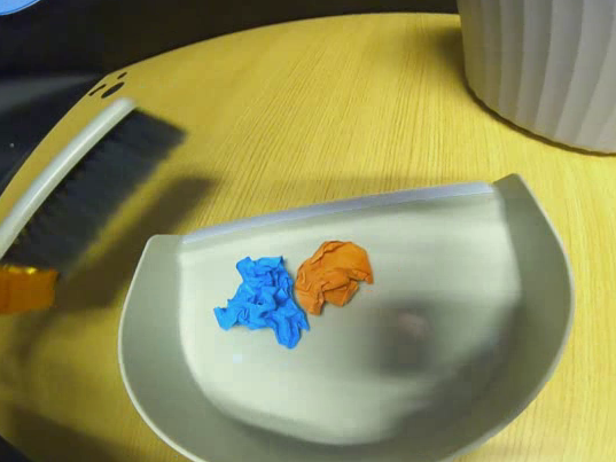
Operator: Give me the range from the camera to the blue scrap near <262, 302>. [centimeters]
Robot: Around 18.2 centimeters.
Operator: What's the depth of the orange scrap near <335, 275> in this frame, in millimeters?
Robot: Around 178 millimeters.
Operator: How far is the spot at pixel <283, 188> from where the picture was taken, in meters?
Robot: Around 0.270 meters.
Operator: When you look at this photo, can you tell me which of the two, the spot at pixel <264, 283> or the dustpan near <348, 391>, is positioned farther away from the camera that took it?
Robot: The spot at pixel <264, 283>.
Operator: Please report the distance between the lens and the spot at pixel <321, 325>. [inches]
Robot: Around 6.8 inches.
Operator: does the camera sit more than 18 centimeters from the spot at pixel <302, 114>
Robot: Yes.
